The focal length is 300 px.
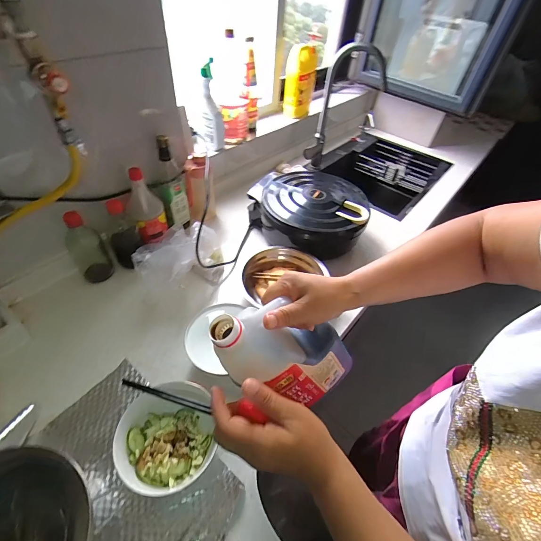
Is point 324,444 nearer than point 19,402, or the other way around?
point 324,444

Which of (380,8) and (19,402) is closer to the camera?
(19,402)

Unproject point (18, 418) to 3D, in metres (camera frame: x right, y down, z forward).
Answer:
(-0.409, 0.239, 0.486)

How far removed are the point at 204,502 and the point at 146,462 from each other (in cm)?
11.1

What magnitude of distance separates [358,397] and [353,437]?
0.535 feet

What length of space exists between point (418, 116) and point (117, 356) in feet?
5.073

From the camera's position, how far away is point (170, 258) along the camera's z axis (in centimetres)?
67.6

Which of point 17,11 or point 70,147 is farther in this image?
point 70,147

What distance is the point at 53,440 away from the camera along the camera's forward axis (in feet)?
1.608

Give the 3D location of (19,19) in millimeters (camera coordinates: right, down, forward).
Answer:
(-344, -344, 411)

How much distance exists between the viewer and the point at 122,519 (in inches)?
17.16

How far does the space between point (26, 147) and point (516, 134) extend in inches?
68.59

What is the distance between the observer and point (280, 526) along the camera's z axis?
460 mm

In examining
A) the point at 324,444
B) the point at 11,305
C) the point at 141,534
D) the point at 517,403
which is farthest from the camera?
the point at 11,305

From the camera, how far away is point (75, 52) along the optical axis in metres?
0.585

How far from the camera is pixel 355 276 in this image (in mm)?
365

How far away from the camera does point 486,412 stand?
9.76 inches

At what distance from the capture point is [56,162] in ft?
2.880

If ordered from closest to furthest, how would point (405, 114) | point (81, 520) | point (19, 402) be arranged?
point (81, 520) → point (19, 402) → point (405, 114)

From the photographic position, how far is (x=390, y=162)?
1399 mm

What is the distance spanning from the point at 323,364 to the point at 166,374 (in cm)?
34.8

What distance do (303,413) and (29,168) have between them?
102.5 centimetres

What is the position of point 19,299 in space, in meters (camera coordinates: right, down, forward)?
(-0.550, 0.064, 0.655)
